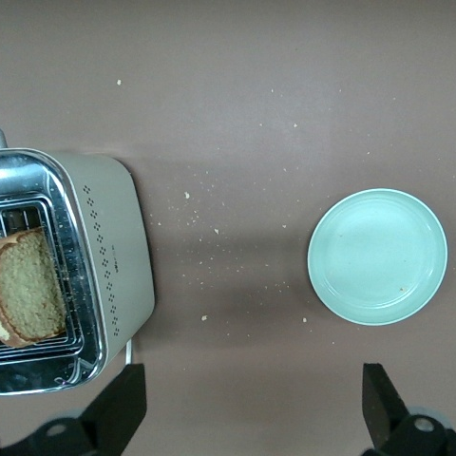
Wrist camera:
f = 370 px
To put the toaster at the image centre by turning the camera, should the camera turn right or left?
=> left
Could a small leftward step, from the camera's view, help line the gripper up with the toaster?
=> yes
